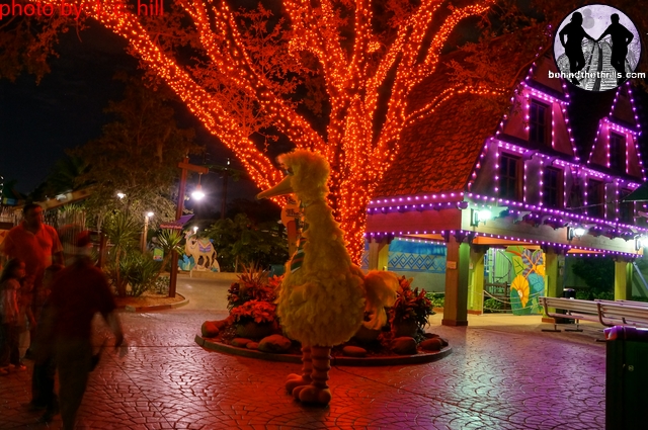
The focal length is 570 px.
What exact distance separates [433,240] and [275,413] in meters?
16.5

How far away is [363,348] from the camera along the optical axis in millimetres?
10016

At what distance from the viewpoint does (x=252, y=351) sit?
31.1 ft

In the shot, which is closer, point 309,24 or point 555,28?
point 555,28

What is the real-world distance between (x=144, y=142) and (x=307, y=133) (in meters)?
18.8

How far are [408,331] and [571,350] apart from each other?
4.30 m

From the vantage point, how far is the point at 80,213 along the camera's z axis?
19.1 meters

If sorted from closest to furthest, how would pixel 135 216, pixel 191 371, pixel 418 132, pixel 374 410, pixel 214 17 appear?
pixel 374 410 < pixel 191 371 < pixel 214 17 < pixel 418 132 < pixel 135 216

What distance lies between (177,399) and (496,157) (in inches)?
528

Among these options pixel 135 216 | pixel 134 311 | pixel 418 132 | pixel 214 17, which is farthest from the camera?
pixel 135 216

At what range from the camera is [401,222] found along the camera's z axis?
1845cm

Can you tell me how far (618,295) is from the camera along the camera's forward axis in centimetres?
2317

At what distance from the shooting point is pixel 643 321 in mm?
12320

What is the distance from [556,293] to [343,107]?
37.9ft

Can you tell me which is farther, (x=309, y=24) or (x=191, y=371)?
(x=309, y=24)

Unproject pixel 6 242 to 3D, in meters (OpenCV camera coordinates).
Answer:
(-4.00, 0.34, 7.17)

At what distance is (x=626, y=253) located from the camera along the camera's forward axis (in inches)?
910

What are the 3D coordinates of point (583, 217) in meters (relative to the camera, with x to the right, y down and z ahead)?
(9.20, 0.07, 20.17)

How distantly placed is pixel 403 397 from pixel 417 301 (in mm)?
4050

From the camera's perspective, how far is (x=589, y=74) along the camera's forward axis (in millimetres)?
11117

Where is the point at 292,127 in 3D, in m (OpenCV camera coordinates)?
(-0.67, -1.82, 11.88)

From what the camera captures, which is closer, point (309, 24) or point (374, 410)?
point (374, 410)

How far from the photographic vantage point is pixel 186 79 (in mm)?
11250
